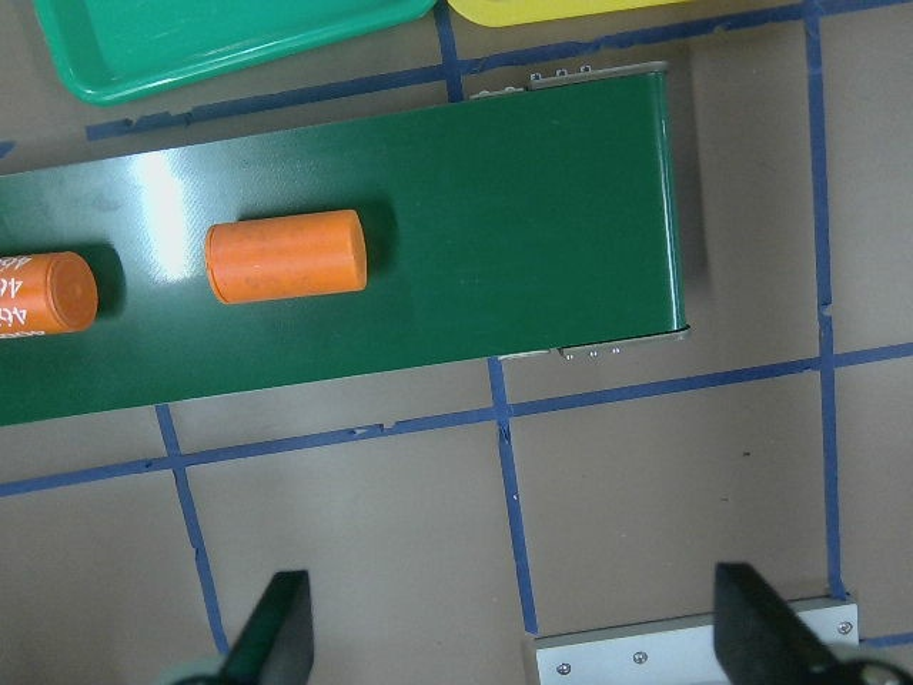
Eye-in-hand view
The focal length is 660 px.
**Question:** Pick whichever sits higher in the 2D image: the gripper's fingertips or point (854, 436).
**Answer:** point (854, 436)

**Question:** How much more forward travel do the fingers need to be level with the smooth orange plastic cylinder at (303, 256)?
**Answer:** 21.1cm

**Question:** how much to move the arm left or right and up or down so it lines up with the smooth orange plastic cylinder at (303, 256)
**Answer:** left 9.8cm and up 8.2cm

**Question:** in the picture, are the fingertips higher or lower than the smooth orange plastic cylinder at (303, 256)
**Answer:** lower

